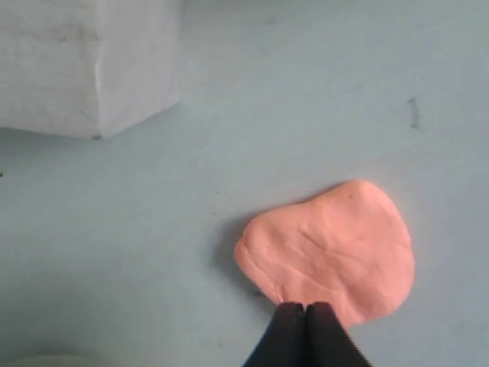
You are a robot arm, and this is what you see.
1. The gripper should point straight at the clay at (337, 249). How far must it move in each in-plane direction? (Unit: cm)
right by 1.2, up by 0.1
2. If the gripper moves 6.6cm in the direction it points, is it still short of the clay at (337, 249), or not? (yes/no)
No.
